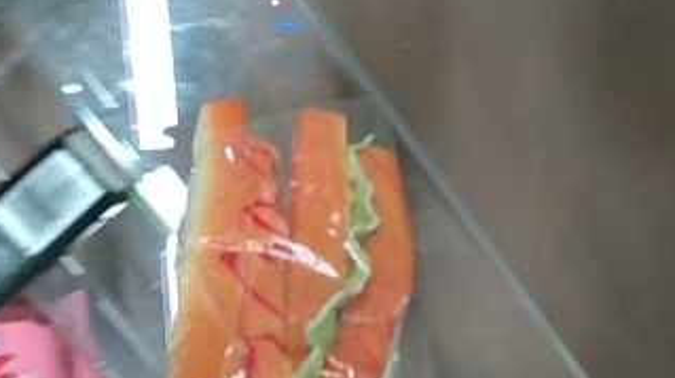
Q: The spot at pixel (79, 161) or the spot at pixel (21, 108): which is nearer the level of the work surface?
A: the spot at pixel (21, 108)
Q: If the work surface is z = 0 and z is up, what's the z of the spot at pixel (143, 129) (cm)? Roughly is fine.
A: about 14 cm
